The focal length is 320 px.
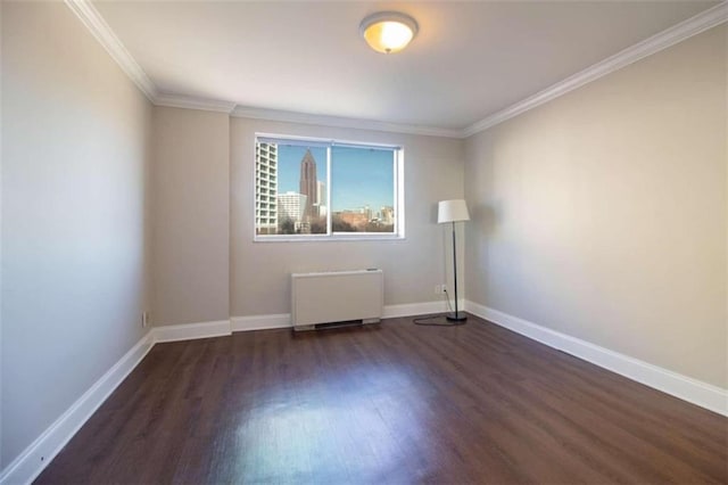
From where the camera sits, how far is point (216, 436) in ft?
5.86

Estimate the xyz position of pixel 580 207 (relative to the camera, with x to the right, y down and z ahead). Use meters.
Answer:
(1.92, -0.31, 2.86)

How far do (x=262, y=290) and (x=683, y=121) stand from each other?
388 cm

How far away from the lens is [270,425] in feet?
6.21

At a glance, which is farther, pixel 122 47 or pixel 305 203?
pixel 305 203

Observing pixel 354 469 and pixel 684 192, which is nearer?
pixel 354 469

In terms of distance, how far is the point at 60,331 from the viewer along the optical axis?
1709mm

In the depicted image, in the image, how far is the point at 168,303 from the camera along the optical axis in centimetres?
328

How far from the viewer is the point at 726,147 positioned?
196 cm

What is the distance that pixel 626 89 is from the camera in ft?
8.19

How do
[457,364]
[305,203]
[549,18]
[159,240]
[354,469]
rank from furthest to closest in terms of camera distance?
[305,203]
[159,240]
[457,364]
[549,18]
[354,469]

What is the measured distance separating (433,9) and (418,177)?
8.06 ft

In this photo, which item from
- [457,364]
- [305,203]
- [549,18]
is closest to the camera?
[549,18]

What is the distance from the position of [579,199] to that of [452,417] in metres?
2.19

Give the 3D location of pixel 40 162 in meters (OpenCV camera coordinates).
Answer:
(-1.56, -0.39, 1.56)

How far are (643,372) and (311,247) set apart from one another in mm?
3219

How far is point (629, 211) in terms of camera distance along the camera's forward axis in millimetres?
2480

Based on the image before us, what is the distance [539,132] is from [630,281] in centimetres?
163

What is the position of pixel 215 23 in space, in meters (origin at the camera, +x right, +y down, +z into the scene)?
(-0.94, -1.39, 2.06)

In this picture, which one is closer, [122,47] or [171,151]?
[122,47]

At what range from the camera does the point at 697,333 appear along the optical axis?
2123 mm

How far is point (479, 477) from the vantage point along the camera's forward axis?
4.89ft

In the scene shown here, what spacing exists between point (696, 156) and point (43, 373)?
12.9 feet
